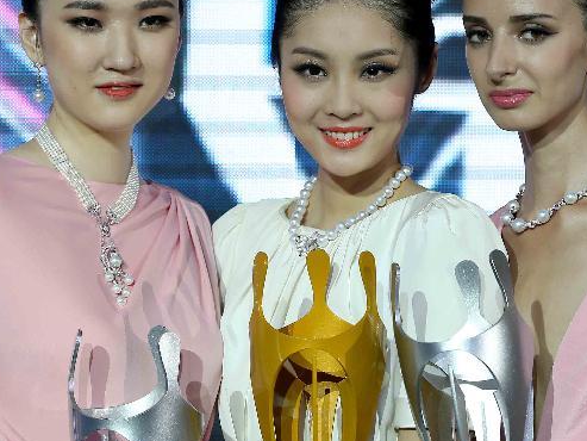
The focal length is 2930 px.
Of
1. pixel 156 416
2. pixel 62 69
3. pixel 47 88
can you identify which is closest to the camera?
pixel 156 416

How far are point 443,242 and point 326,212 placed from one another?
40 centimetres

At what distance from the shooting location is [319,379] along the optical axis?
13.7 ft

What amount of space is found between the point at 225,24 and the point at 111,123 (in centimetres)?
254

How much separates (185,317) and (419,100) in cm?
276

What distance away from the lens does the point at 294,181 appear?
6.98m

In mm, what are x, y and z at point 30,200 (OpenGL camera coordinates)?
(-390, 29, -4352)

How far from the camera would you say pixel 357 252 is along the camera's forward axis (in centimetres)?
436

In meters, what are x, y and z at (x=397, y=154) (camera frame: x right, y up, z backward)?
(0.16, 0.10, -4.61)

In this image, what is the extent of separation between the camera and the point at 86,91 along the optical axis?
14.5 feet

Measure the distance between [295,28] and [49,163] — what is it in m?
0.43

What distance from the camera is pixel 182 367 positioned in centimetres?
432

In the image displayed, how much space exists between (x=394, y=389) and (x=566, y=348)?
0.32 m

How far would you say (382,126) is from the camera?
173 inches

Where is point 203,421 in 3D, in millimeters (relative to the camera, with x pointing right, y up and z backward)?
(-126, -279, -4075)

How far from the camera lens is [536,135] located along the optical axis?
15.6 ft

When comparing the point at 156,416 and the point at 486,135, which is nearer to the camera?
the point at 156,416

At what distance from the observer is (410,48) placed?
174 inches

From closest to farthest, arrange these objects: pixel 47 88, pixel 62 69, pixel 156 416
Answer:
pixel 156 416, pixel 62 69, pixel 47 88

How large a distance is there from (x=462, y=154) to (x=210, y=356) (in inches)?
111

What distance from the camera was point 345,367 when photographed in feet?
12.8

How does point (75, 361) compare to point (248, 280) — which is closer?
point (75, 361)
